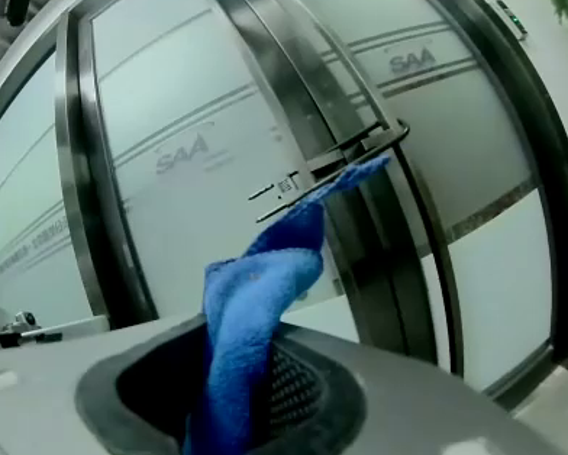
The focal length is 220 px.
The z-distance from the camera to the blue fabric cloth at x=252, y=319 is 9 centimetres.
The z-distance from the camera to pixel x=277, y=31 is 57 centimetres.
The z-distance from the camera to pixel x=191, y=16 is 58 centimetres.
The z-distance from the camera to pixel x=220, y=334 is 9 centimetres.
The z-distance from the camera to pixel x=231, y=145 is 59 centimetres.
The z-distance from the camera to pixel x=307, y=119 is 57 centimetres.
